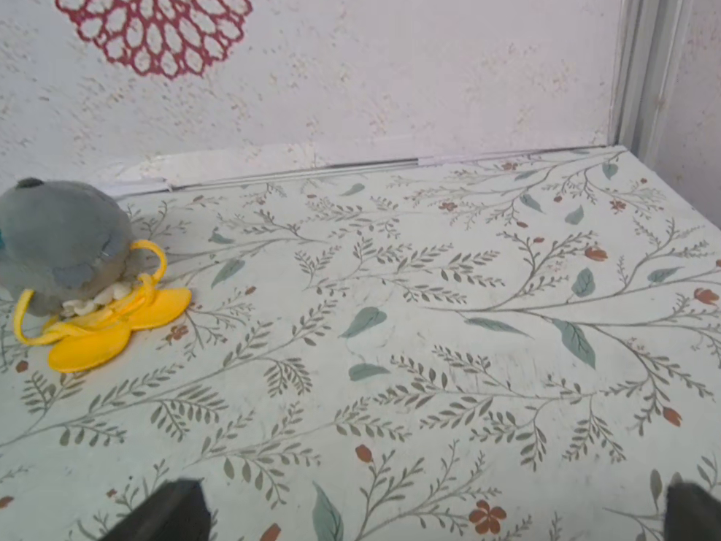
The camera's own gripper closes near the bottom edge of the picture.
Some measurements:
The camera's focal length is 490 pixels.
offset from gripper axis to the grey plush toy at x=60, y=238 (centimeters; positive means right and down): [-22.4, 4.5]
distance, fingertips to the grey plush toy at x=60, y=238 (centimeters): 30.2
